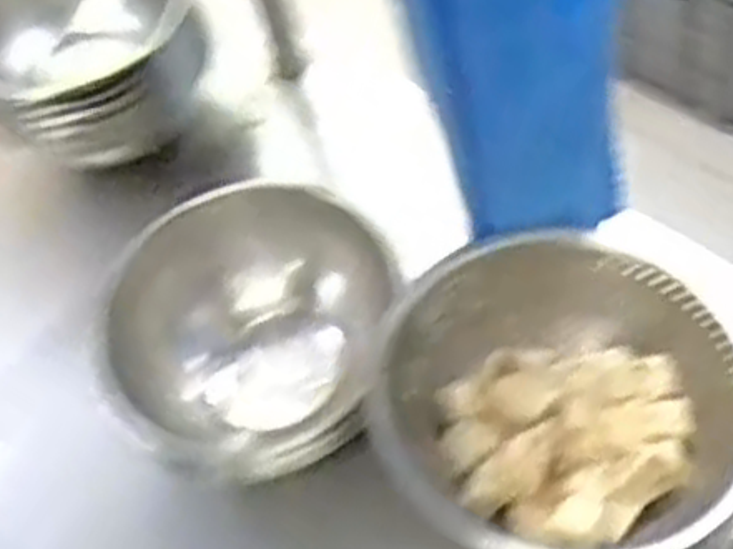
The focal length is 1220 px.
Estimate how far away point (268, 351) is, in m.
0.645
